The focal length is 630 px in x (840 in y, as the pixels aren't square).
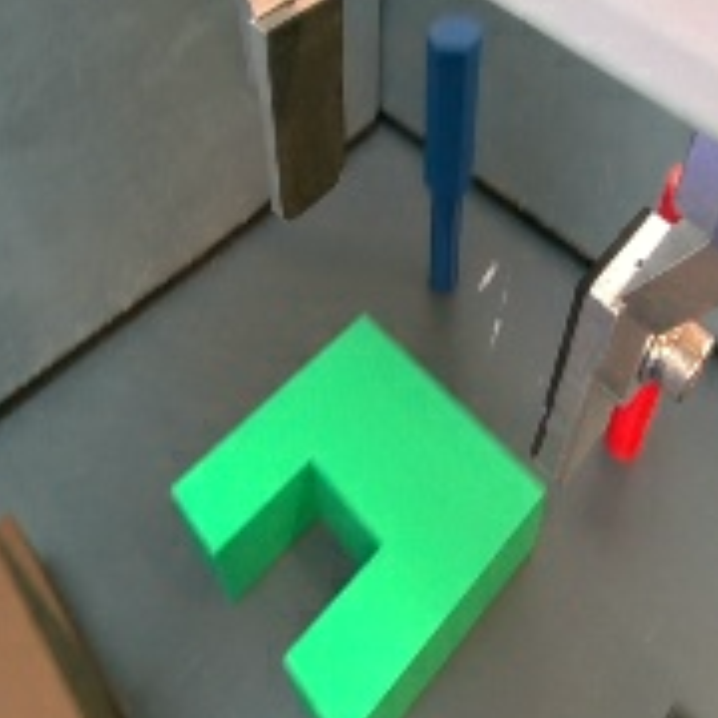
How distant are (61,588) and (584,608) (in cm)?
20.7

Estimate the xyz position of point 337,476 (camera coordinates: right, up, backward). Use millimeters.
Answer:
(-8, -33, -234)

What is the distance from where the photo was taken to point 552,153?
1.124ft

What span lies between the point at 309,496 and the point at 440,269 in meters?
0.12

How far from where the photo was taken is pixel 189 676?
228mm

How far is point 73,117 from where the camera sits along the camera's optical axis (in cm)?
31.4

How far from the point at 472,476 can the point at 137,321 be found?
191 millimetres

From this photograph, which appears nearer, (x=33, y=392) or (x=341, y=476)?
(x=341, y=476)

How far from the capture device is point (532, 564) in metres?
0.24

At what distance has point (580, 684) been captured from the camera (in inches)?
8.52

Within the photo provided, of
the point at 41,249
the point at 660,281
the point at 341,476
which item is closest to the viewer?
the point at 660,281

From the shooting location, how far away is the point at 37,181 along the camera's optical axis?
30.6 centimetres

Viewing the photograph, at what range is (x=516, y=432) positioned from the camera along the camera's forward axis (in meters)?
0.28

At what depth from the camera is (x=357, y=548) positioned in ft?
0.79

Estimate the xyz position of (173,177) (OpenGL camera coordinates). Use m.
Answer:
(-0.097, 0.071, -0.338)

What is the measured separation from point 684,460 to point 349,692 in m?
0.17

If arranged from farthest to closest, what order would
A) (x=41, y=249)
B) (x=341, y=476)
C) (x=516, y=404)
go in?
1. (x=41, y=249)
2. (x=516, y=404)
3. (x=341, y=476)

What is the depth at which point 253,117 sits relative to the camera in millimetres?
361

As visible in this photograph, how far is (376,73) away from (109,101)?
16.4 centimetres

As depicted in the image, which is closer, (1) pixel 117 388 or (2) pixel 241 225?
(1) pixel 117 388

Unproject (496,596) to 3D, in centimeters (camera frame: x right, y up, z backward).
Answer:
(5.3, -6.9, -23.6)

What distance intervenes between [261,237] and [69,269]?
0.10 m

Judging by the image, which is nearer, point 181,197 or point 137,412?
point 137,412
